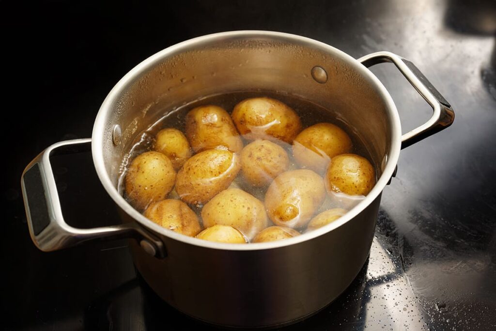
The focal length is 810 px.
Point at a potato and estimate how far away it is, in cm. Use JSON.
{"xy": [266, 119], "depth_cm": 61.7}
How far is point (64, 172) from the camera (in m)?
0.674
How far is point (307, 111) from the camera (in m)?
0.638
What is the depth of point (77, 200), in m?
0.651
